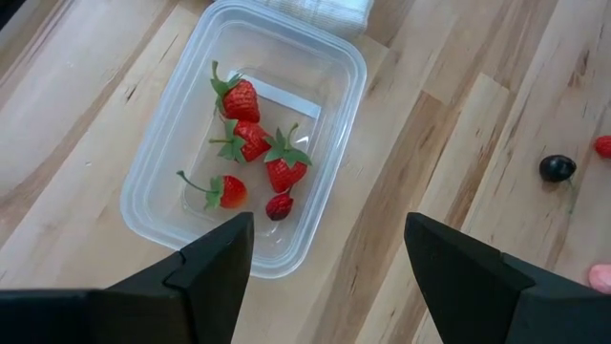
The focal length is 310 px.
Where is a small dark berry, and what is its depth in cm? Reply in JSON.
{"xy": [278, 206], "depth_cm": 23.8}
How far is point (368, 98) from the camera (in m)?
0.28
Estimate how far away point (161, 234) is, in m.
0.19
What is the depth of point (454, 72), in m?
0.29
